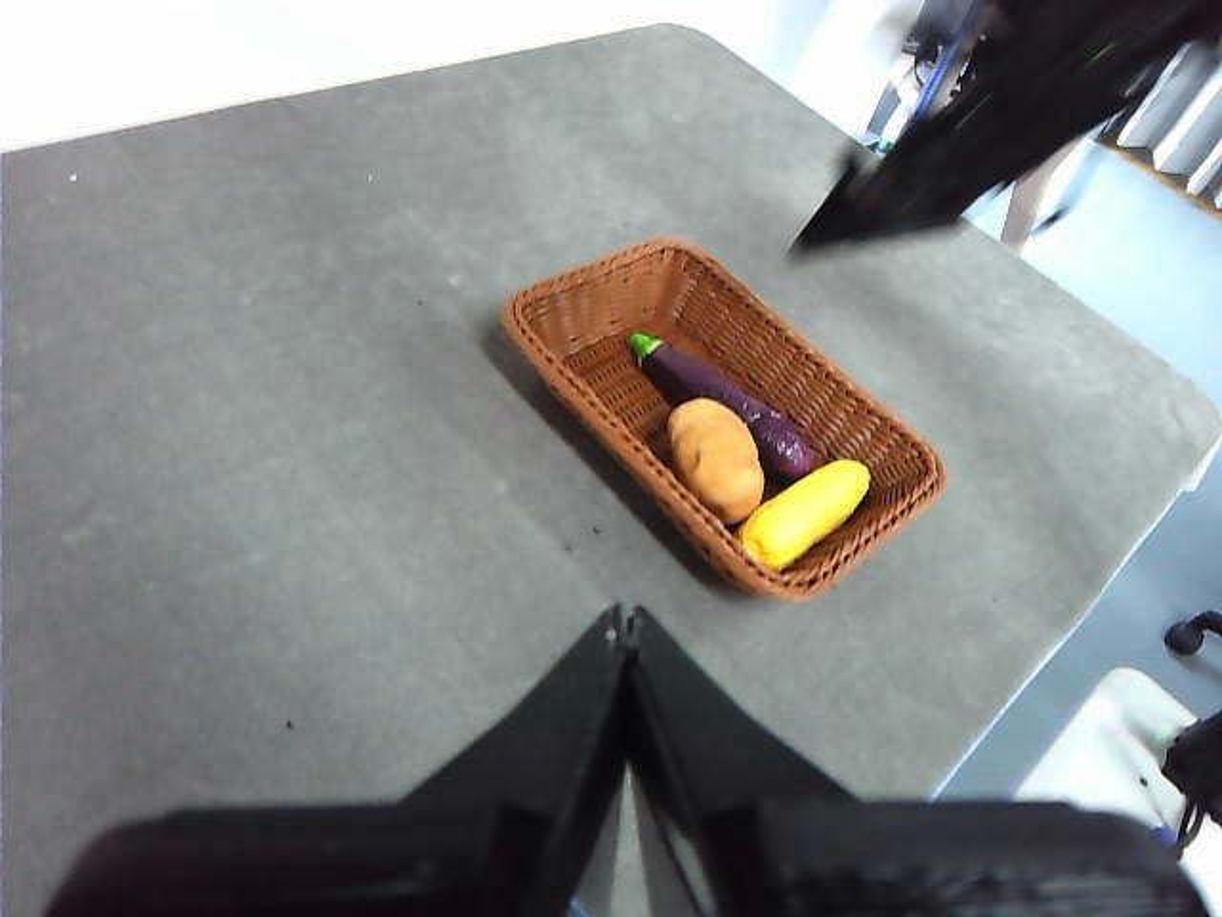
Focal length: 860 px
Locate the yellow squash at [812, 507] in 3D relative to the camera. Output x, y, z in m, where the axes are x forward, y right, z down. (0.555, 0.120, 0.030)
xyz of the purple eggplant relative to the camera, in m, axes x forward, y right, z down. (0.647, 0.044, -0.062)
